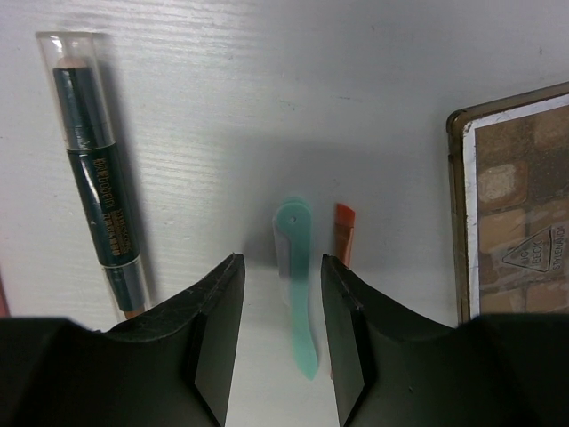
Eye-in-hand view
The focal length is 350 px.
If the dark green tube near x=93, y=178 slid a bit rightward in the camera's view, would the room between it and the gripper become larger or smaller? smaller
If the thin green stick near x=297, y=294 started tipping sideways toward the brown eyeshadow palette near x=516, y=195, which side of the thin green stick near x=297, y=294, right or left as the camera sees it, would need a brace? right
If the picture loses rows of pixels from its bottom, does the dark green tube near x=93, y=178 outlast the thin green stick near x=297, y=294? yes
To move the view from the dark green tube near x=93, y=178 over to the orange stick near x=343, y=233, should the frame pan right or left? right
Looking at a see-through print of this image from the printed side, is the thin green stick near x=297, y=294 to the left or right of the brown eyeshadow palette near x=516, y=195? left
